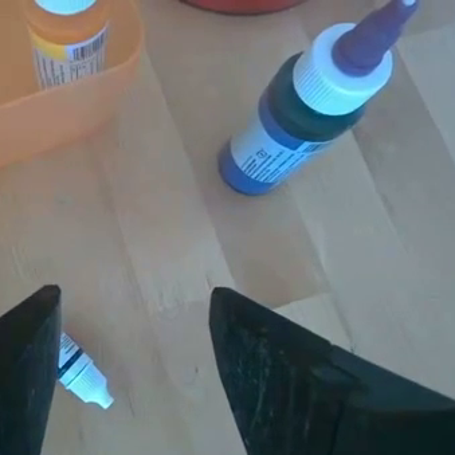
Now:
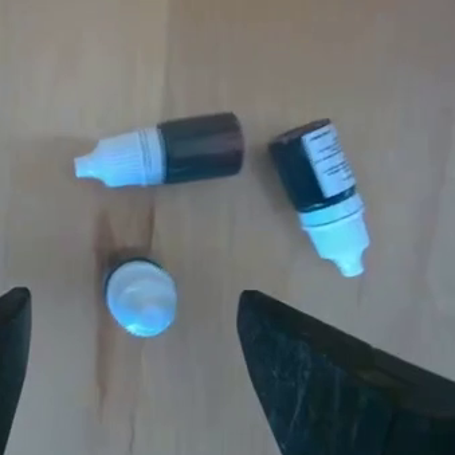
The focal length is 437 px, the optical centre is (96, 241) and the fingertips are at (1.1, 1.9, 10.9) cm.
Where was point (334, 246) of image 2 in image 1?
[87, 391]
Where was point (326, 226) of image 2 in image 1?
[75, 380]
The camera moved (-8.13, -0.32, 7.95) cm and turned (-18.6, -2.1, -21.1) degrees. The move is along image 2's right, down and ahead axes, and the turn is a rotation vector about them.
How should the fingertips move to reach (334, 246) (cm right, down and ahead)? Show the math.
In image 1: (87, 391)
Lens distortion: small
Corrected for the turn = (87, 391) rotated by (18.6, 2.1, 21.1) degrees = (77, 237)
Parallax in x = 77 - 334 = -257 px
Pixels from centre = 77 - 96 = -19 px
Depth = (focal length * move right - pixels from centre * move ahead) / parallax = (437 * (-8.13) - (-19) * 7.95) / (-257) = (-3552.81 - (-151.05)) / (-257) = -3401.76 / (-257) = 13.2 cm
Right of the camera = (x - centre x) * depth / focal length = (334 - 96) * 13.2 / 437 = 7.2 cm
Down from the camera = (y - centre y) * depth / focal length = (246 - 241) * 13.2 / 437 = 0.2 cm
From the fingertips = (right, down, depth) - fingertips = (7.2, 0.2, 13.2) - (1.1, 1.9, 10.9) = (6.1, -1.7, 2.3) cm
Between the fingers? no
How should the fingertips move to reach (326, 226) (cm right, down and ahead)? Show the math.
In image 1: (75, 380)
Lens distortion: small
Corrected for the turn = (75, 380) rotated by (18.6, 2.1, 21.1) degrees = (70, 224)
Parallax in x = 70 - 326 = -256 px
Pixels from centre = 70 - 96 = -26 px
Depth = (focal length * move right - pixels from centre * move ahead) / parallax = (437 * (-8.13) - (-26) * 7.95) / (-256) = (-3552.81 - (-206.7)) / (-256) = -3346.11 / (-256) = 13.1 cm
Right of the camera = (x - centre x) * depth / focal length = (326 - 96) * 13.1 / 437 = 6.9 cm
Down from the camera = (y - centre y) * depth / focal length = (226 - 241) * 13.1 / 437 = -0.4 cm
From the fingertips = (right, down, depth) - fingertips = (6.9, -0.4, 13.1) - (1.1, 1.9, 10.9) = (5.8, -2.3, 2.2) cm
Between the fingers? no
